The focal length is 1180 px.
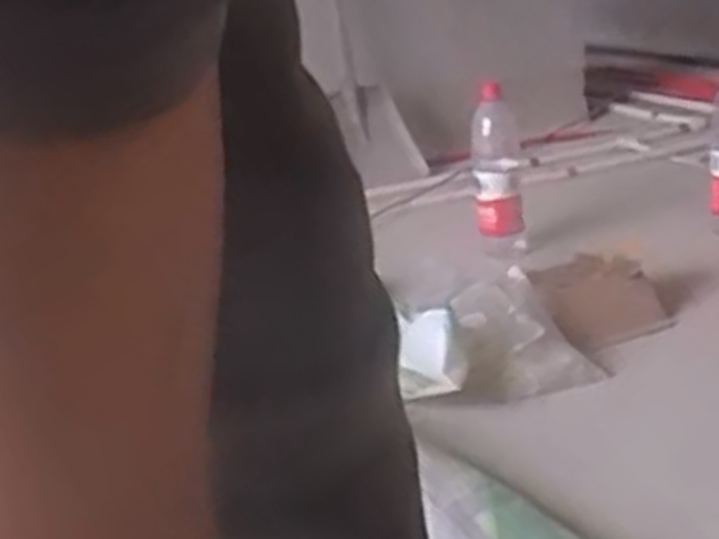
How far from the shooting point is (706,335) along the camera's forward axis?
1.74m

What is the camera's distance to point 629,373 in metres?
1.68

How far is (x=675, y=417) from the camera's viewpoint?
159.3 cm

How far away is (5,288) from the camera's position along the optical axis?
0.850 ft

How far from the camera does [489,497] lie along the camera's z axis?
1.19 metres

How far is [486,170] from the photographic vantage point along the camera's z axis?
7.110 feet

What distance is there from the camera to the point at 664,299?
1816 mm

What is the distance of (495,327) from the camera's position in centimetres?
168.1

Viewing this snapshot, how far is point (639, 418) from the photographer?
160.1 cm
